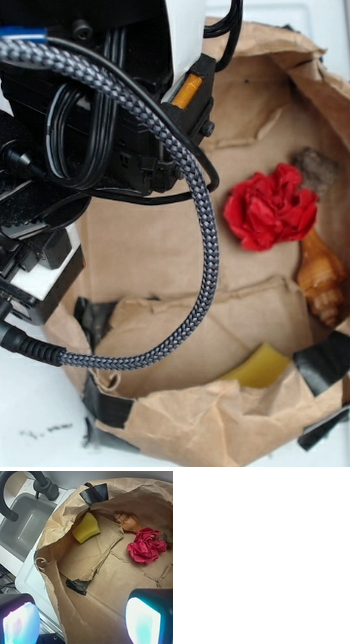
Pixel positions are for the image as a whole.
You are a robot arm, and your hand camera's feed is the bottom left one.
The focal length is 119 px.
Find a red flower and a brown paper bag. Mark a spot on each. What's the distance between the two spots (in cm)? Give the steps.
Red flower: pixel (146, 546), depth ≈ 18.4 cm
Brown paper bag: pixel (56, 525), depth ≈ 17.3 cm
Difference in the image plane ≈ 14.4 cm
Depth difference = 18.4 − 17.3 = 1.1 cm
Distance = √(difference in the image plane² + depth difference²) = √(14.4² + 1.1²) = 14.4 cm
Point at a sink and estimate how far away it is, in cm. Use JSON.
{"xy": [23, 530], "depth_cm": 42.6}
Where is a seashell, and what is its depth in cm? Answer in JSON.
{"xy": [128, 522], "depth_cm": 21.6}
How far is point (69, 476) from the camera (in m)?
0.266
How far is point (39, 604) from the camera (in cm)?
27.1
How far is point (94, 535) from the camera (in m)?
0.252
